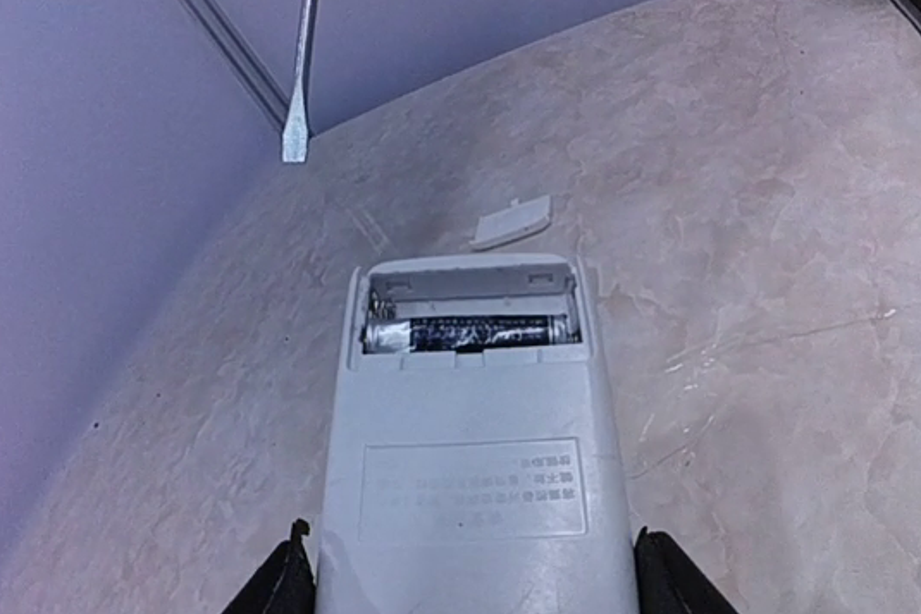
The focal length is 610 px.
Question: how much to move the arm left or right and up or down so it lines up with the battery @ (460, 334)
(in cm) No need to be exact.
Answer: left by 0, up by 2

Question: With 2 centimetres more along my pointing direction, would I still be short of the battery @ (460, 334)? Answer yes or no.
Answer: Yes

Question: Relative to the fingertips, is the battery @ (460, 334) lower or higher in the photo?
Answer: Higher

